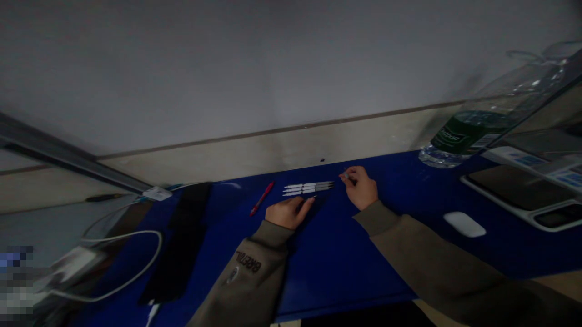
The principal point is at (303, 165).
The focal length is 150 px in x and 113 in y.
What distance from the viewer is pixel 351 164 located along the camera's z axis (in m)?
0.51

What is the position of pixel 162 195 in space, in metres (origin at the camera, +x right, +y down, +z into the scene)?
(-0.436, 0.123, 0.457)

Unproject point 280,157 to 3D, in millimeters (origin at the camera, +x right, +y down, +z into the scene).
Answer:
(-69, -34, 458)

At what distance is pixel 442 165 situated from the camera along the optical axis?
0.44 metres

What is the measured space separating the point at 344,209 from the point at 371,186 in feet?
0.35

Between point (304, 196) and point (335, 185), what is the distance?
0.316 ft

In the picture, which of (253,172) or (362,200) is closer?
(362,200)

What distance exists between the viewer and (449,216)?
0.32 metres

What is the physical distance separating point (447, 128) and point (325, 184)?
0.35m

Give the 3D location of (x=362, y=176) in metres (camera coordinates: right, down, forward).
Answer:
(0.134, 0.034, 0.338)

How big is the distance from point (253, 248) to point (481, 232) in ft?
1.41

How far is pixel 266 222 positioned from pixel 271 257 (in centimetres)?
8.0

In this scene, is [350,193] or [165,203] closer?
[350,193]

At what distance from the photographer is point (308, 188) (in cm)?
41.7

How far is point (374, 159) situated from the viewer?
0.52m

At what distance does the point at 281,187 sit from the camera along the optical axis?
447 mm

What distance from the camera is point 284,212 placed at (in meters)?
0.30

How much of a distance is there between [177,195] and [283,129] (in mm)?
435

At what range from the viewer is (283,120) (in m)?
0.36

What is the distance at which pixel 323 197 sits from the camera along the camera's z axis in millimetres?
399
